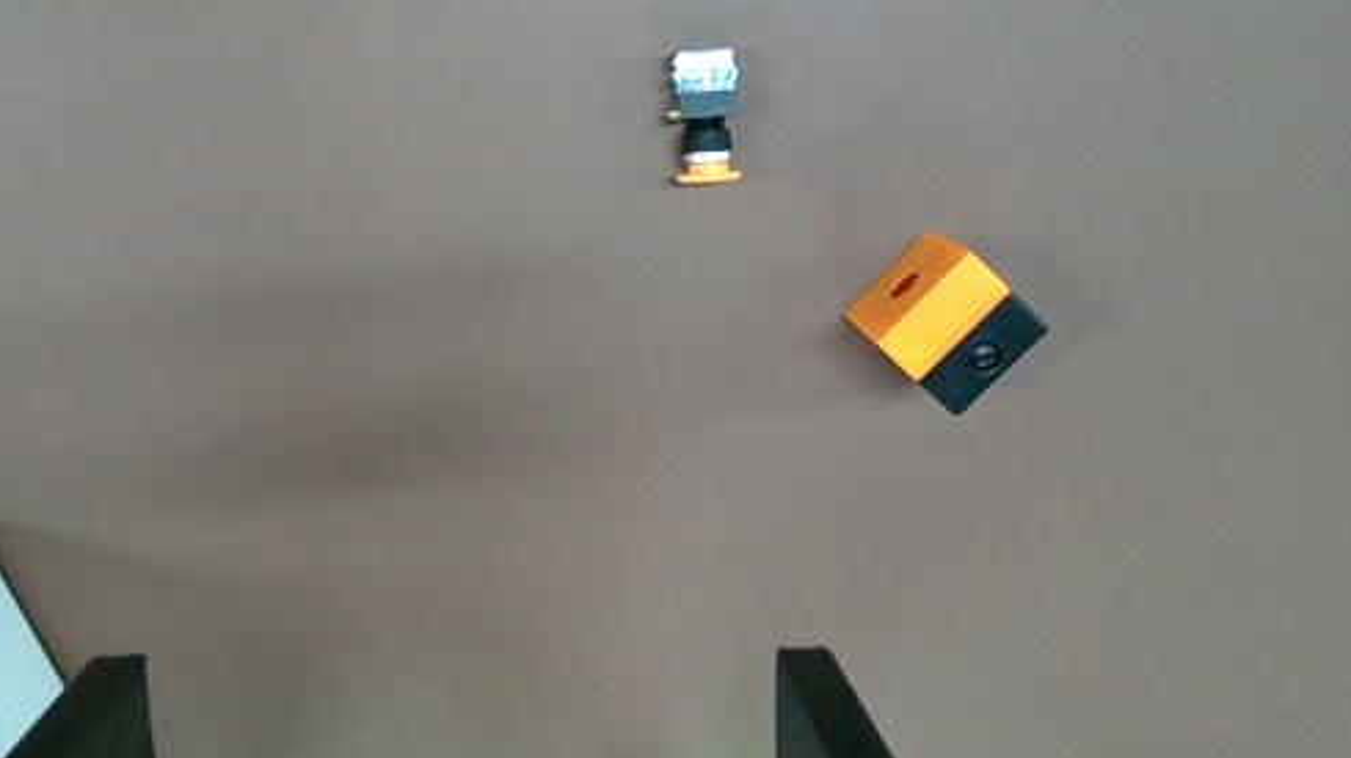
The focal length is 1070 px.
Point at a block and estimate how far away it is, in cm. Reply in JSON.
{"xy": [941, 312], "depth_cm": 58.4}
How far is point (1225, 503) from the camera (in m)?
0.68
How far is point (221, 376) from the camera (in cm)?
68.8
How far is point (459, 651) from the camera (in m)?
0.72
